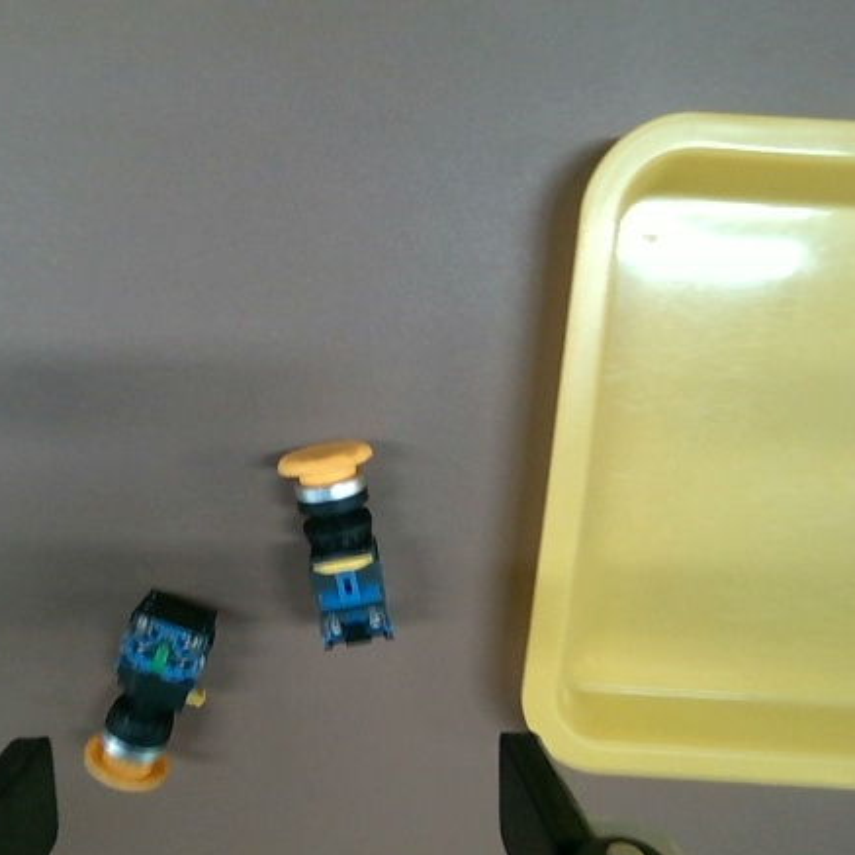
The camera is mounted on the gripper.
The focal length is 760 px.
Measured left/right from the fingertips, the yellow-orange cap at (325, 464) sits 0.012 meters right.
Relative to my fingers, the yellow tray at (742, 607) is on my right.
The approach depth from the fingertips to the yellow tray is about 0.168 meters.
The forward offset of the yellow-orange cap at (325, 464) from the gripper's fingertips along the approach axis is 0.137 meters.
